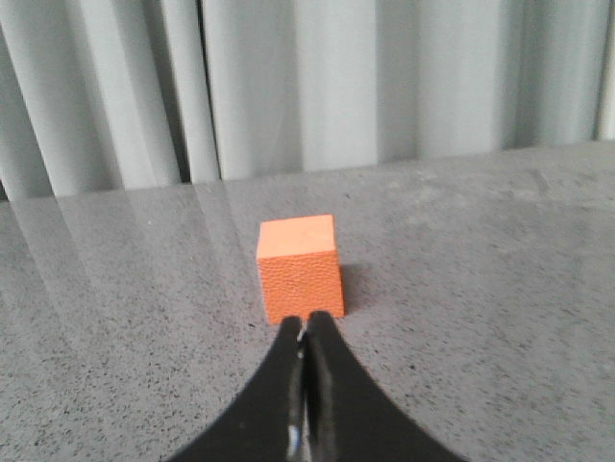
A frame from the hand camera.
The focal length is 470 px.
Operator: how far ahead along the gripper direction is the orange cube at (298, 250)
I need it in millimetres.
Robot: 211 millimetres
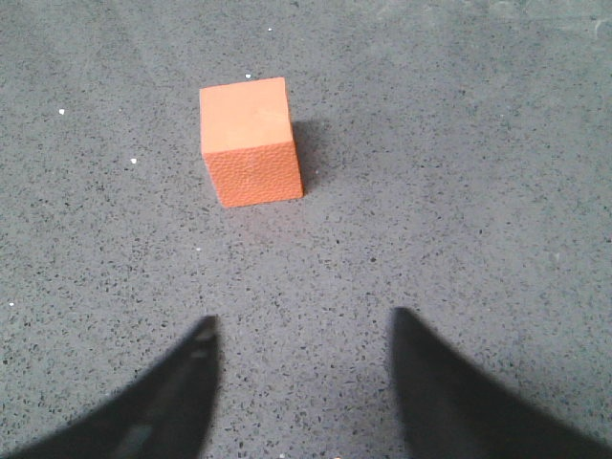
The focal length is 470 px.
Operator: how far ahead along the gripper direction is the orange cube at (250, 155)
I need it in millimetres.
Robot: 195 millimetres
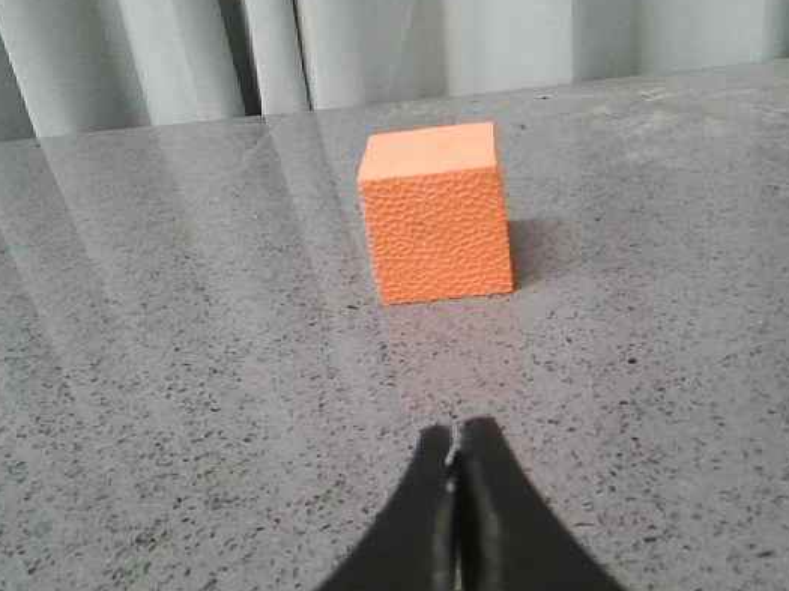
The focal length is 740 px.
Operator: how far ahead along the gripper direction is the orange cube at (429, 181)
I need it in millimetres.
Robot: 194 millimetres
